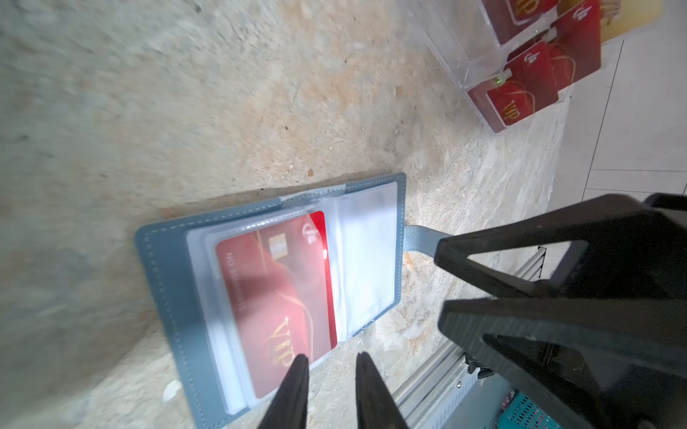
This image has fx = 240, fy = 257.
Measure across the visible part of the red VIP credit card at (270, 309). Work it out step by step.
Actual size ~ 5.3 cm
Edges: (235, 319), (331, 293)
Size in pixels = sqrt((331 - 235)**2 + (319 - 293)**2) = 99 px
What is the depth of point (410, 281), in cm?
22.2
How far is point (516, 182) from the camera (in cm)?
36.2
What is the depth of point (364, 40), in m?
0.137
